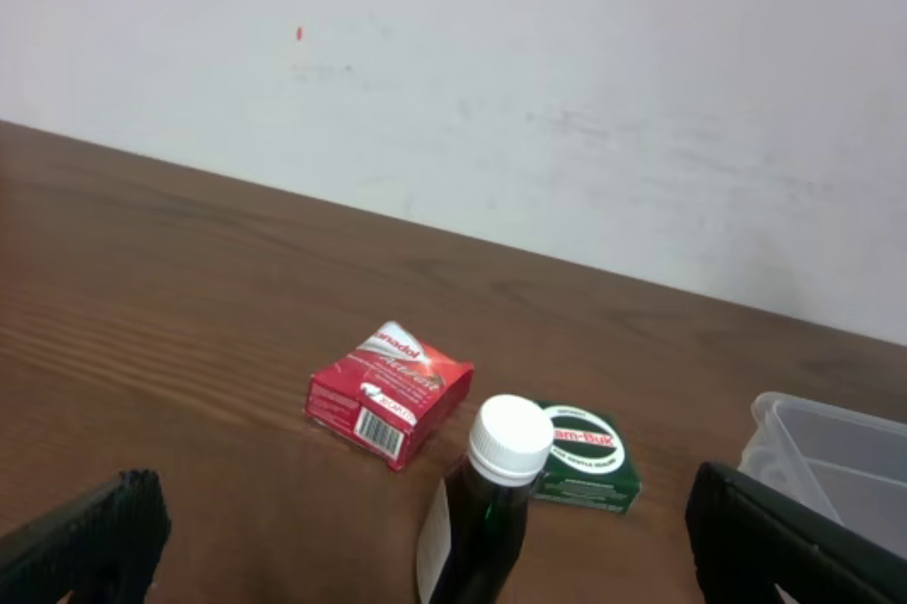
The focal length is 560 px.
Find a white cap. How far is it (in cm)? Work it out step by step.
Pixel: (514, 427)
Endpoints: (490, 480), (529, 402)
Apparent span = √((529 - 490)² + (480 - 402)²) = 87 px
Actual span ≈ 3.4 cm
Depth = focal length × actual span / apparent span = 560 × 3.4 / 87 = 21.9 cm
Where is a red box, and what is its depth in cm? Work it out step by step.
Pixel: (385, 393)
Endpoints: (341, 359), (440, 422)
Apparent span = √((440 - 341)² + (422 - 359)²) = 117 px
Actual span ≈ 7.1 cm
Depth = focal length × actual span / apparent span = 560 × 7.1 / 117 = 34.0 cm
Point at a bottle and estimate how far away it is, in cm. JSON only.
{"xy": [475, 521], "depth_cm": 21.4}
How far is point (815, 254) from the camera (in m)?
0.58
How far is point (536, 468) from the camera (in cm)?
20.2
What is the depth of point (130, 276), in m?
0.43
